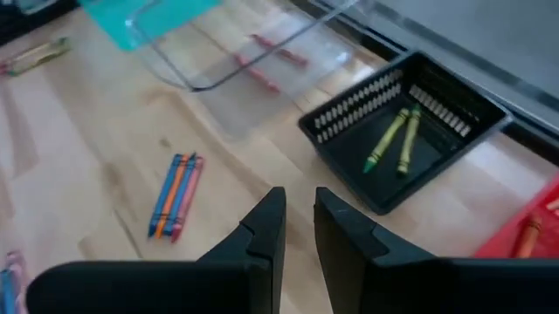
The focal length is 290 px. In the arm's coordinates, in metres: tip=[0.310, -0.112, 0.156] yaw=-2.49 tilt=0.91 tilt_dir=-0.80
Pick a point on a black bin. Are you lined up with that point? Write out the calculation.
Black bin: at (344, 126)
Going straight down, the gripper lands at: (317, 273)
Error right in the picture ≈ 0.039 m
Error up in the picture ≈ 0.143 m
Picture right, in the arm's axes = (cos(yaw), sin(yaw)) = (cos(-2.49), sin(-2.49)) = (-0.795, -0.606)
Picture up, in the arm's axes = (-sin(yaw), cos(yaw)) = (0.606, -0.795)
Move = error right * picture right + error up * picture up = 0.039 * (-0.795, -0.606) + 0.143 * (0.606, -0.795) = (0.056, -0.137) m
Target = tip + move = (0.310, -0.112) + (0.056, -0.137) = (0.366, -0.249) m
Distance to move = sqrt(0.056^2 + (-0.137)^2) = 0.148 m
Lined up (within 0.02 m)? 0.148 >= 0.02, so no
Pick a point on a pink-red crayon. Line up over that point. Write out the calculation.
Pink-red crayon: at (193, 182)
Going straight down, the gripper lands at: (317, 273)
Error right in the picture ≈ -0.123 m
Error up in the picture ≈ 0.089 m
Picture right, in the arm's axes = (cos(yaw), sin(yaw)) = (cos(-2.49), sin(-2.49)) = (-0.795, -0.606)
Picture up, in the arm's axes = (-sin(yaw), cos(yaw)) = (0.606, -0.795)
Move = error right * picture right + error up * picture up = -0.123 * (-0.795, -0.606) + 0.089 * (0.606, -0.795) = (0.152, 0.004) m
Target = tip + move = (0.310, -0.112) + (0.152, 0.004) = (0.462, -0.108) m
Distance to move = sqrt(0.152^2 + 0.004^2) = 0.152 m
Already lined up (within 0.02 m)? 0.152 >= 0.02, so no
